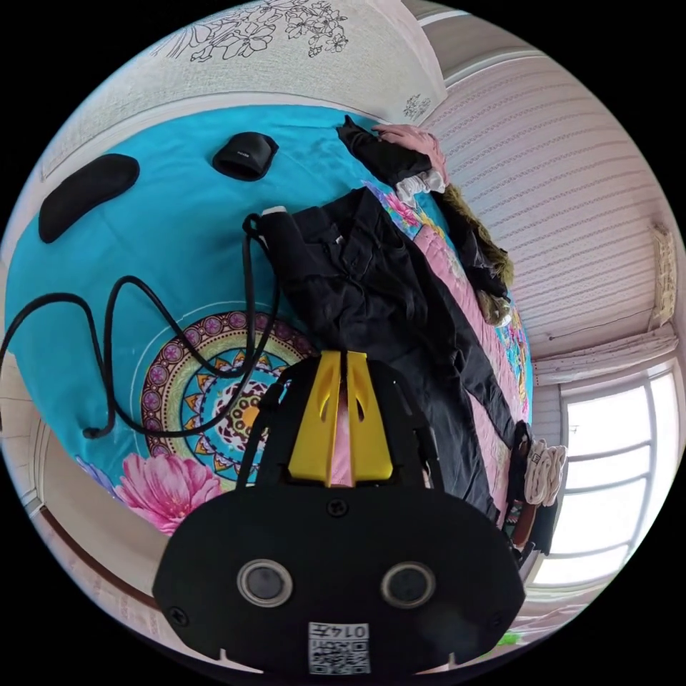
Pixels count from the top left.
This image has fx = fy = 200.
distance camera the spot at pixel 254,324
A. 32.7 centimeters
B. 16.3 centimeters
B.
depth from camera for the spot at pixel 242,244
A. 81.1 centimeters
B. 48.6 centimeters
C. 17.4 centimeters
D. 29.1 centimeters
C.
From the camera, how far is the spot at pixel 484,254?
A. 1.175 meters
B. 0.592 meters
B.
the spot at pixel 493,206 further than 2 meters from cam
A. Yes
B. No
B.
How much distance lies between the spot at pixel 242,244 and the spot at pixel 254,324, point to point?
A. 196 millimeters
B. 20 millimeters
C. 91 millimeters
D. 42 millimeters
C.
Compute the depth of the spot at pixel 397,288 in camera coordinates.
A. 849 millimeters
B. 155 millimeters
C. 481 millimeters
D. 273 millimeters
D.
